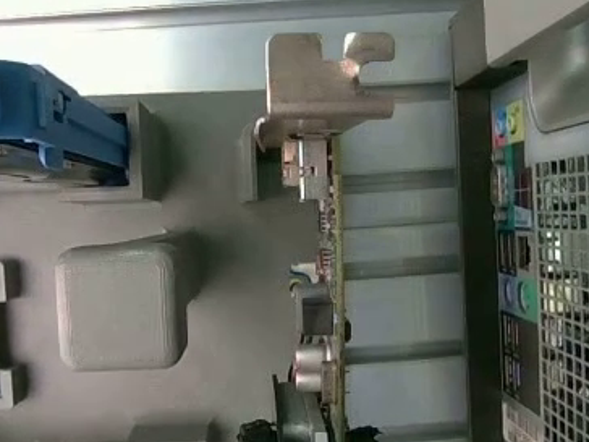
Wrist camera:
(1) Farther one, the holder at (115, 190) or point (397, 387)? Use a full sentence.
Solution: Of the holder at (115, 190) and point (397, 387), the one with the larger depth is point (397, 387).
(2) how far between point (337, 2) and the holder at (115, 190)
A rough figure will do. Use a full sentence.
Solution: distance from point (337, 2) to the holder at (115, 190) is roughly 13 cm
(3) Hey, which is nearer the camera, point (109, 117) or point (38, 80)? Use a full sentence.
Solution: Comparing point (109, 117) with point (38, 80), the nearer to the camera is point (38, 80).
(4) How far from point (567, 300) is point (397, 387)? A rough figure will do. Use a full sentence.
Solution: The straight-line distance between point (397, 387) and point (567, 300) is 10 cm.
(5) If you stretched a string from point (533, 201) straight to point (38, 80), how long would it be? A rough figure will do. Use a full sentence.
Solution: Point (38, 80) lies at a distance from point (533, 201) of about 18 cm.
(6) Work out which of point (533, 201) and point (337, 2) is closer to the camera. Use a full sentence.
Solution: From the camera's viewpoint, the closer of point (533, 201) and point (337, 2) is point (533, 201).
